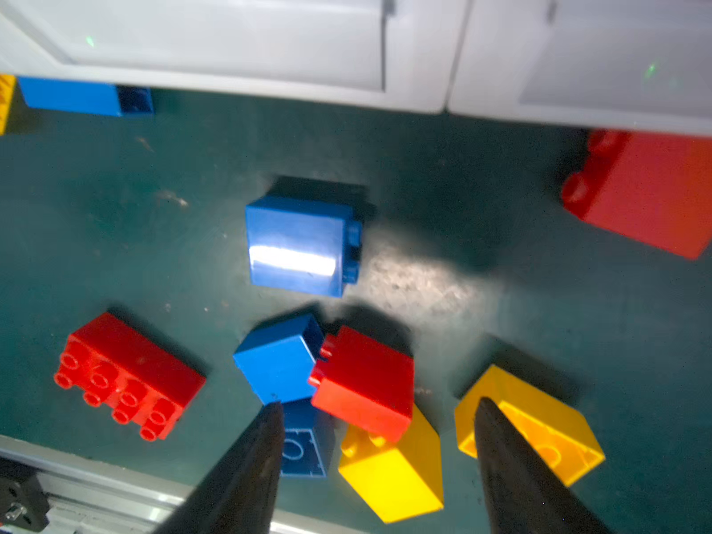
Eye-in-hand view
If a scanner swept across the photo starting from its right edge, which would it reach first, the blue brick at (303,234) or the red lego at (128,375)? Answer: the blue brick
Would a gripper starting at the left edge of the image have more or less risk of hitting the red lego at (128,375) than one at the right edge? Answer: more
